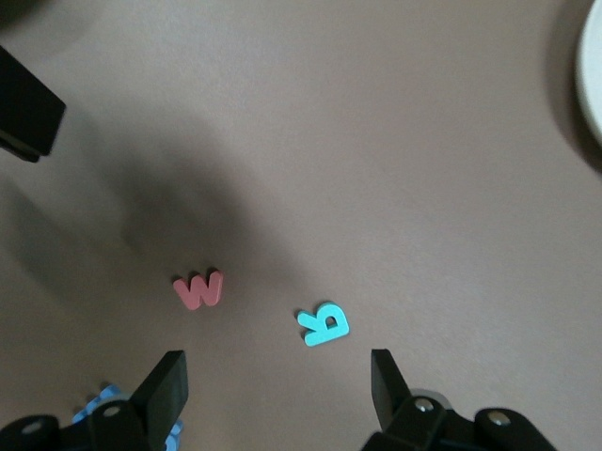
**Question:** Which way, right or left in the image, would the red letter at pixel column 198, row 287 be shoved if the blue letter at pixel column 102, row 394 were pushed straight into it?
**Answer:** Right.

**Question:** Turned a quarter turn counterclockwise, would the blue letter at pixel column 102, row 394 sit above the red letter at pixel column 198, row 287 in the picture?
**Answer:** No.

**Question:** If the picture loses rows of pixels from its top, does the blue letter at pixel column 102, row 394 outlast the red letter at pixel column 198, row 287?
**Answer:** Yes.

